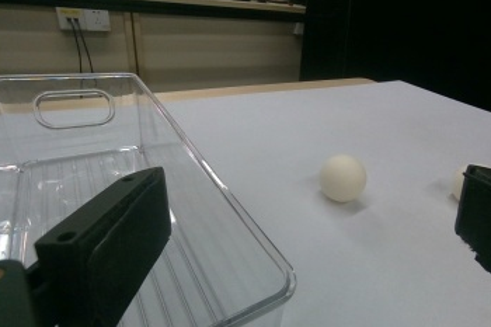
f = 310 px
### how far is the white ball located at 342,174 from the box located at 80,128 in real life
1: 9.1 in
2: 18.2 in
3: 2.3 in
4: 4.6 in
1

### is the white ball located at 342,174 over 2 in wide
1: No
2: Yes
1

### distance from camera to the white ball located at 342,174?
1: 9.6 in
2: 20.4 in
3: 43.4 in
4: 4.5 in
1

